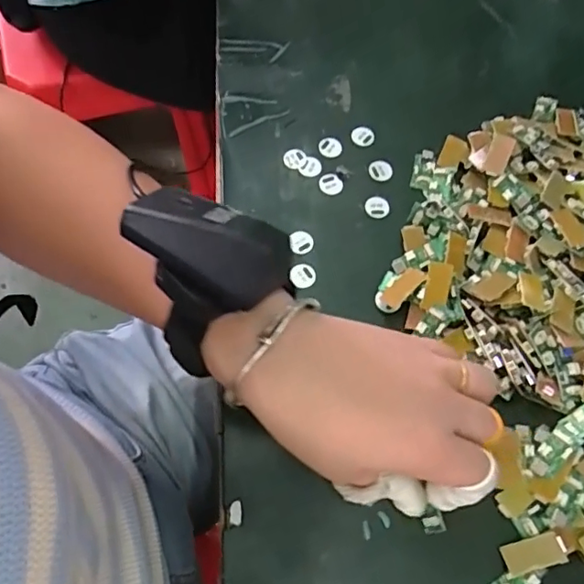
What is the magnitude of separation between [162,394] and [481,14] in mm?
431

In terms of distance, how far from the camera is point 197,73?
0.950m

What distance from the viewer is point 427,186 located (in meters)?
0.405

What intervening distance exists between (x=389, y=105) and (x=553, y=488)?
300 millimetres

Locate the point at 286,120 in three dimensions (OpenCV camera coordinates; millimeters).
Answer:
(-5, -132, 425)

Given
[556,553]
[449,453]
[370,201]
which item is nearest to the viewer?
[449,453]

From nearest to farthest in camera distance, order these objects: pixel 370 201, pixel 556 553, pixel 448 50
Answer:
pixel 556 553 < pixel 370 201 < pixel 448 50

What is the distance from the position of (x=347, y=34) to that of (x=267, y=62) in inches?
5.28

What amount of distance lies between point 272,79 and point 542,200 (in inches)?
9.06

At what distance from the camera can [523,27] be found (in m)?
0.498

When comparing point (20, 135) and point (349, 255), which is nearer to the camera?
point (20, 135)

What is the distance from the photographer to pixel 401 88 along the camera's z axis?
45.5 centimetres

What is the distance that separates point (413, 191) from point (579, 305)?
135mm

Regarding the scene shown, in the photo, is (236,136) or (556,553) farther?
(236,136)

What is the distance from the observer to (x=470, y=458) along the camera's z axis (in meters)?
0.255

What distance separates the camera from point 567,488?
0.307m

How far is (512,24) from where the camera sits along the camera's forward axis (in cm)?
49.5

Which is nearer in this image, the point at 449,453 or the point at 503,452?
the point at 449,453

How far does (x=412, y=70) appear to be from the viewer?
46.9 cm

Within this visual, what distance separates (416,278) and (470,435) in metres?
0.124

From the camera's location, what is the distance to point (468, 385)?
0.275 meters

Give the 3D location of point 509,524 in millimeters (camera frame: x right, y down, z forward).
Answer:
(121, 129, 307)

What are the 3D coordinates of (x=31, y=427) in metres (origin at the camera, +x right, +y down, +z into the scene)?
(-0.102, 0.053, 0.217)
